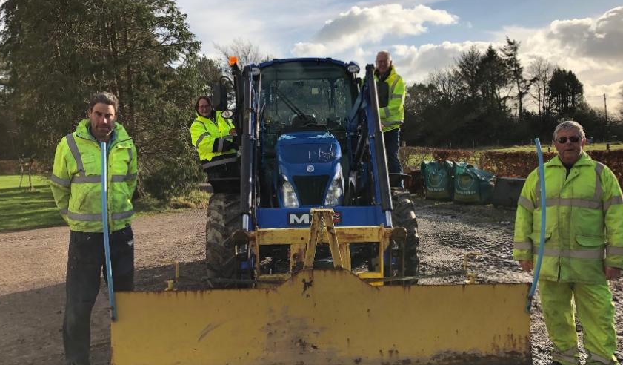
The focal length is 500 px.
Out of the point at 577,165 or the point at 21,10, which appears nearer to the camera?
the point at 577,165

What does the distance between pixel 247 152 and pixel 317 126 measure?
1300mm

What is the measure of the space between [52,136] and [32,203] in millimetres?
4605

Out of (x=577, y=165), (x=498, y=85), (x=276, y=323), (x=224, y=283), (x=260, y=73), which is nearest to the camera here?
(x=276, y=323)

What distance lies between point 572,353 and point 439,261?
3.60 m

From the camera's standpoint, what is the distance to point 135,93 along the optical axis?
1490 cm

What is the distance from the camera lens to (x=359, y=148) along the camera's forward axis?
522cm

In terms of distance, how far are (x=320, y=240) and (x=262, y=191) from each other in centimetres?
158

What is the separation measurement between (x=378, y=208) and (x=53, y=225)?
11.1 metres

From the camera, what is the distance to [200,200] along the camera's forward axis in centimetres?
1687

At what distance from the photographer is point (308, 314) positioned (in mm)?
3034

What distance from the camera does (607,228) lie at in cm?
346

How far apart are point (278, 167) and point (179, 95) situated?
1172 centimetres

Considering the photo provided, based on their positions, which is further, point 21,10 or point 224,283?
point 21,10

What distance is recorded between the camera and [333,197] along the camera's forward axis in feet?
15.2

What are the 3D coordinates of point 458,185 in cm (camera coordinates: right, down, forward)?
(385, 7, 1304)

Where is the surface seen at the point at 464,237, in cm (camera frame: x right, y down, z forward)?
(275, 98, 896)

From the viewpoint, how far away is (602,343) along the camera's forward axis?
11.2 feet

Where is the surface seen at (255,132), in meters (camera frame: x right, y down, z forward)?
(-0.57, -0.50, 5.06)

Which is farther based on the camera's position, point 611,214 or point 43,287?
point 43,287

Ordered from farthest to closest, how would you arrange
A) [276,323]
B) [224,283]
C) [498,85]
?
1. [498,85]
2. [224,283]
3. [276,323]

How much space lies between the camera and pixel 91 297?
3873mm

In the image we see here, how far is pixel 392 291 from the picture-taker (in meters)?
3.07
